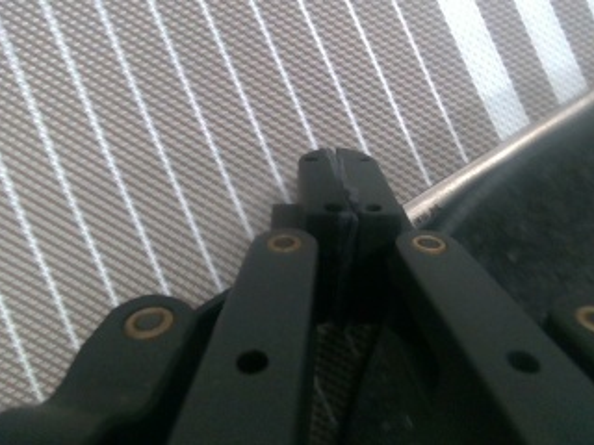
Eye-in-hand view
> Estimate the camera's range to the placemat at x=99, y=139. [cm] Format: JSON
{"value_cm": 10.6}
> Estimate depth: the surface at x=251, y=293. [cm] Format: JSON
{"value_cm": 6.5}
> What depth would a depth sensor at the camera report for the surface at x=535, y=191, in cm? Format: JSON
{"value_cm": 10.5}
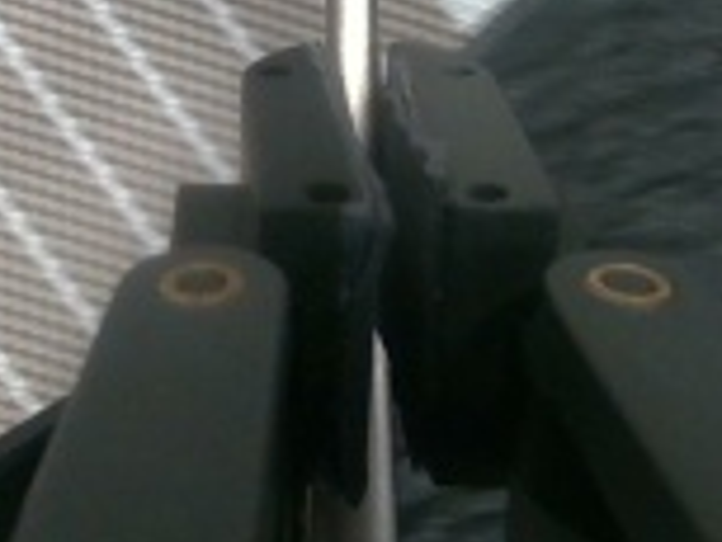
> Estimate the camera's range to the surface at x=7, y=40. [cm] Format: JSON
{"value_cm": 13.2}
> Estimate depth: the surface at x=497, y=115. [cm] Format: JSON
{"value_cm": 9.5}
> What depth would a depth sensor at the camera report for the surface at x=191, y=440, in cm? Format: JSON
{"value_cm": 6.4}
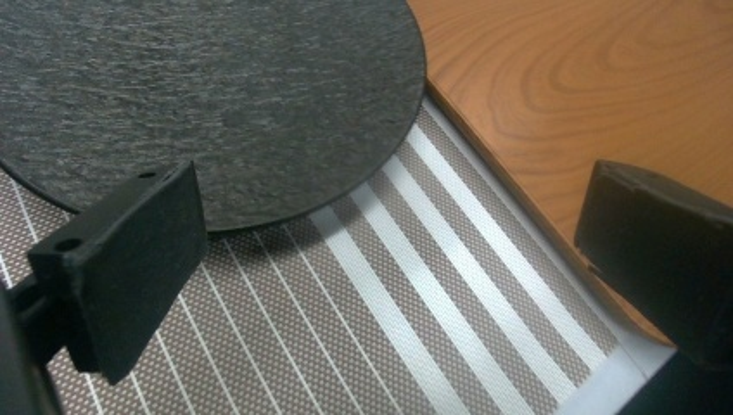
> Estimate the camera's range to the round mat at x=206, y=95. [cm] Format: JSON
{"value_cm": 18.4}
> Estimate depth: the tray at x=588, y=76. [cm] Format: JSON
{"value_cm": 23.7}
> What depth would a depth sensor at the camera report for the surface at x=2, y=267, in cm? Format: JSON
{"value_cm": 14.6}
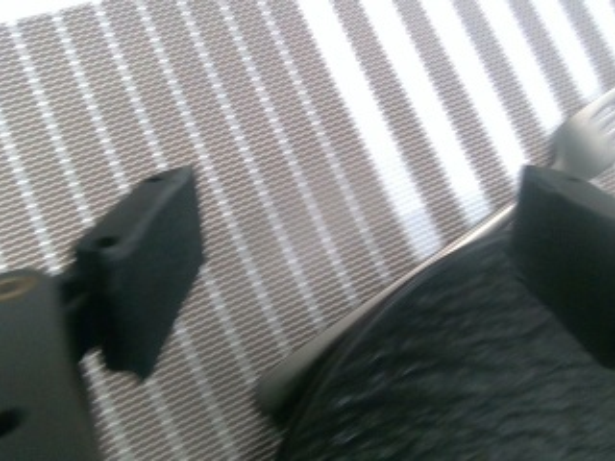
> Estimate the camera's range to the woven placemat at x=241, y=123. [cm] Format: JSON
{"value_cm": 13.8}
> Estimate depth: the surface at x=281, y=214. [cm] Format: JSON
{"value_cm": 13.4}
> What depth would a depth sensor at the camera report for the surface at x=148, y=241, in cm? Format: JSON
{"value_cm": 7.9}
